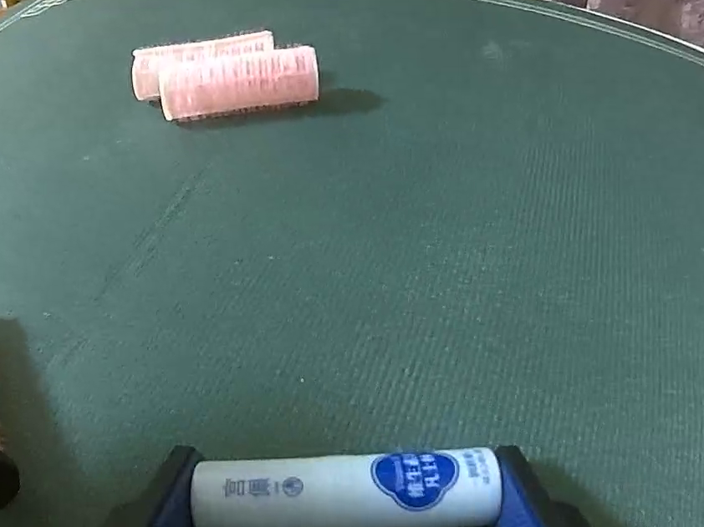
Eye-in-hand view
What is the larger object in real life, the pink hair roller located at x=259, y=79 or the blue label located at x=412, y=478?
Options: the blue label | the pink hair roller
the pink hair roller
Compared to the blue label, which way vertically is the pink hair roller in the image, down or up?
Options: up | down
up
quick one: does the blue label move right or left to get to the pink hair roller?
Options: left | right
left
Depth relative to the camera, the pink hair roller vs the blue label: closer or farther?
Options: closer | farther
farther
